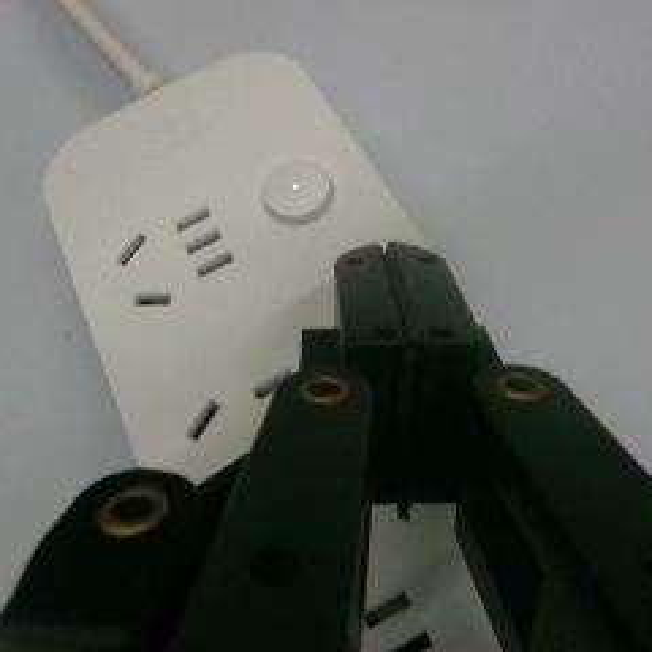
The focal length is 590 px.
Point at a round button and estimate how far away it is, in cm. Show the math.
Location: (297, 194)
Edges: (273, 216), (321, 168)
Apparent size = sqrt((321 - 273)^2 + (216 - 168)^2) = 68 px
Actual size: about 1.5 cm
Depth = focal length * actual size / apparent size = 590 * 1.5 / 68 = 13.0 cm
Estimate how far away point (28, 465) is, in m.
0.141
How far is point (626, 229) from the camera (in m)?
0.147
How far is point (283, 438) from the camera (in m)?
0.067
